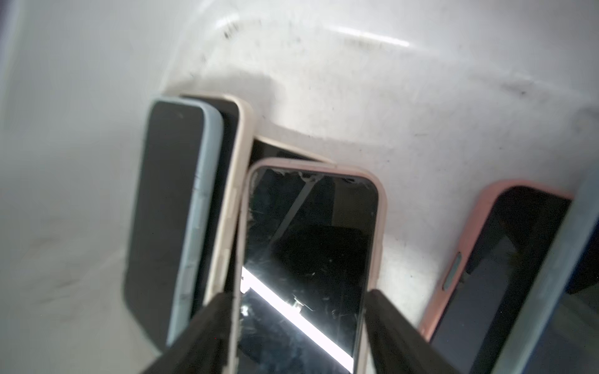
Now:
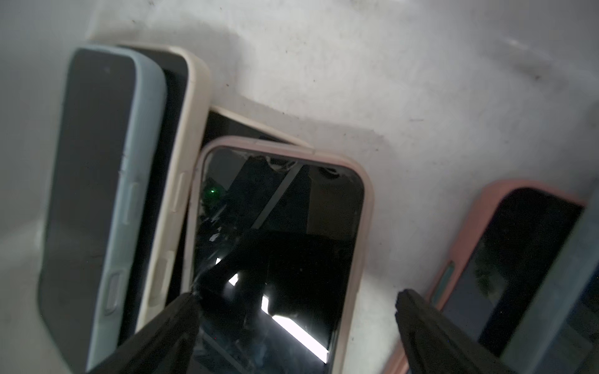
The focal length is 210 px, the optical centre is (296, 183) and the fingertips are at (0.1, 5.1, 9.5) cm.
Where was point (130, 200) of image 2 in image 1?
[200, 210]
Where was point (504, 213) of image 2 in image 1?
[502, 208]
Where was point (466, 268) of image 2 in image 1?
[471, 258]
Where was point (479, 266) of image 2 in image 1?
[486, 252]
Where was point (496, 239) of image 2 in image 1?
[498, 230]
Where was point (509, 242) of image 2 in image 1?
[510, 232]
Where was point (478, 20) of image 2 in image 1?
[466, 53]
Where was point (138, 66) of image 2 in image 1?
[206, 113]
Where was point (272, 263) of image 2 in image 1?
[305, 254]
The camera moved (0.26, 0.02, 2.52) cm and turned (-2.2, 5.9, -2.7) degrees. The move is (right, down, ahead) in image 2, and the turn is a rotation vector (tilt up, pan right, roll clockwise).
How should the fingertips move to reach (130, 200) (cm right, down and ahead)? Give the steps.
Same point in image 1: (200, 210)
Lens distortion: small
With the camera's turn undone = (200, 210) rotated by (2.2, -5.9, 2.7) degrees = (172, 198)
Parallax in x = 172 - 130 = 42 px
Pixels from centre = 172 - 296 = -124 px
Depth = (focal length * move right - pixels from centre * move ahead) / parallax = (210 * 0.26 - (-124) * 2.52) / 42 = (54.6 - (-312.48)) / 42 = 367.08 / 42 = 8.7 cm
Right of the camera = (x - centre x) * depth / focal length = (130 - 296) * 8.7 / 210 = -6.9 cm
Down from the camera = (y - centre y) * depth / focal length = (200 - 183) * 8.7 / 210 = 0.7 cm
From the fingertips = (right, down, depth) - fingertips = (-6.9, 0.7, 8.7) - (0.1, 5.1, 9.5) = (-7.0, -4.4, -0.8) cm
Would closing now pinch that exact spot? no
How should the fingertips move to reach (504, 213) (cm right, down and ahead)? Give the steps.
Same point in image 1: (502, 208)
Lens distortion: small
With the camera's turn undone = (502, 208) rotated by (2.2, -5.9, 2.7) degrees = (462, 206)
Parallax in x = 462 - 504 = -42 px
Pixels from centre = 462 - 296 = 166 px
Depth = (focal length * move right - pixels from centre * move ahead) / parallax = (210 * 0.26 - 166 * 2.52) / (-42) = (54.6 - 418.32) / (-42) = -363.72 / (-42) = 8.7 cm
Right of the camera = (x - centre x) * depth / focal length = (504 - 296) * 8.7 / 210 = 8.6 cm
Down from the camera = (y - centre y) * depth / focal length = (213 - 183) * 8.7 / 210 = 1.2 cm
From the fingertips = (right, down, depth) - fingertips = (8.6, 1.2, 8.7) - (0.1, 5.1, 9.5) = (8.5, -3.9, -0.8) cm
Would closing now pinch that exact spot? no
